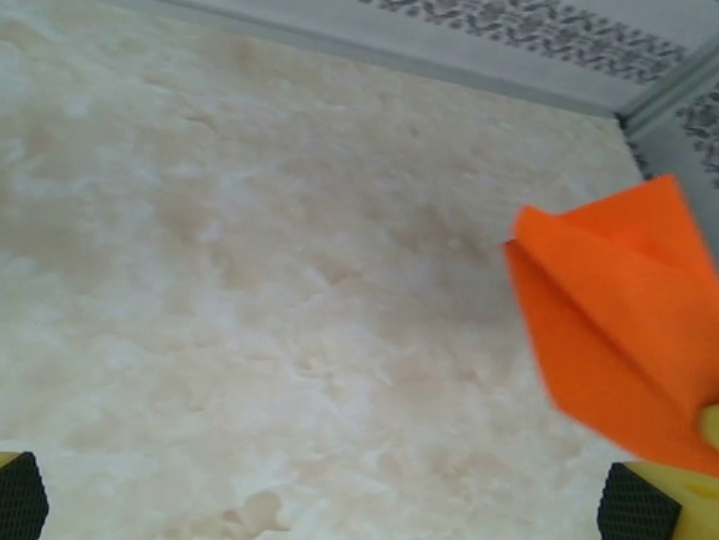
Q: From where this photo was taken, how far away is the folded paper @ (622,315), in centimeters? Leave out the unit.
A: 29.6
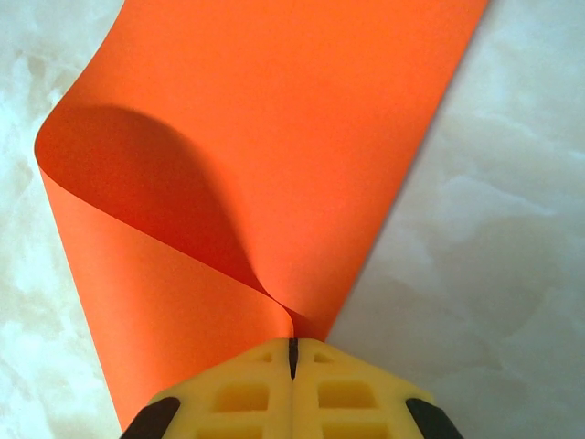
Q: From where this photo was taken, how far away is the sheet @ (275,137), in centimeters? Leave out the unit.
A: 9.1
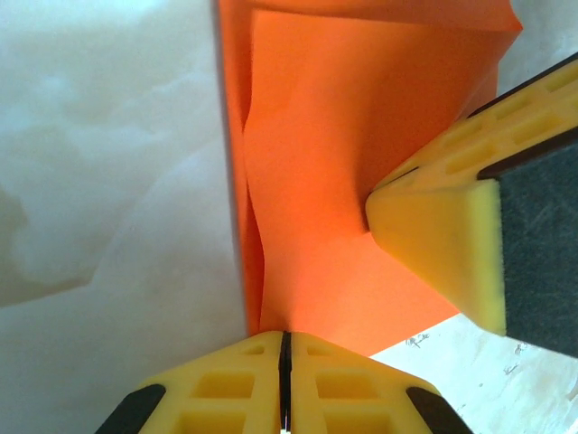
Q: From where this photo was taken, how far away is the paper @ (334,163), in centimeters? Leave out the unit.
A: 9.1
